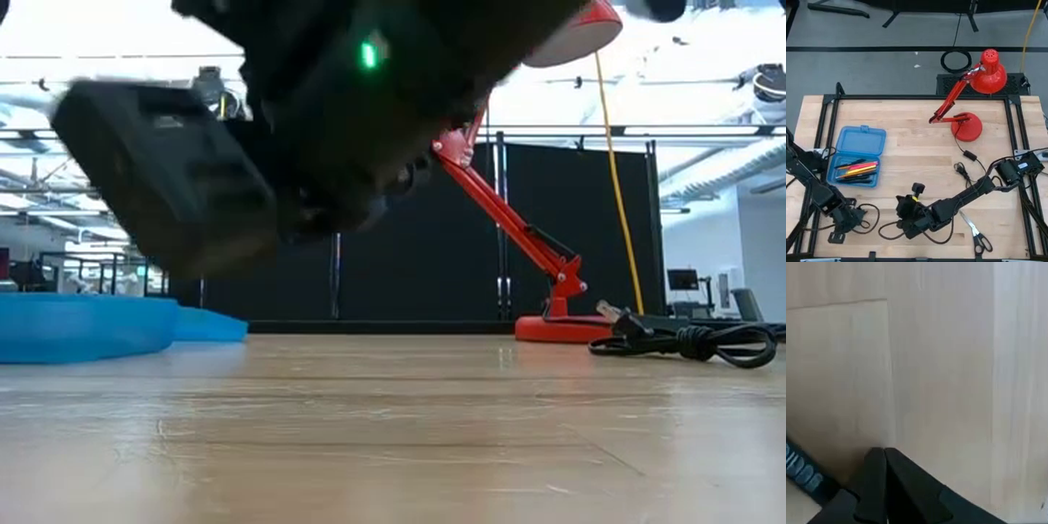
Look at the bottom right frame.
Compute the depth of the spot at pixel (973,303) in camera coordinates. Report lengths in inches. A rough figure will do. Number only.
4
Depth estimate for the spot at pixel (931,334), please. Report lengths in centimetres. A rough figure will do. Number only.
10
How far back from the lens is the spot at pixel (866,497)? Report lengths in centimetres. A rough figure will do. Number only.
7
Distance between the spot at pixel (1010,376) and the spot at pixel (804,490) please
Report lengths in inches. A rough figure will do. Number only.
3
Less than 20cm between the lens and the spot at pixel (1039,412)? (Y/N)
Y
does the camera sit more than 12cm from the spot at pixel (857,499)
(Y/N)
N
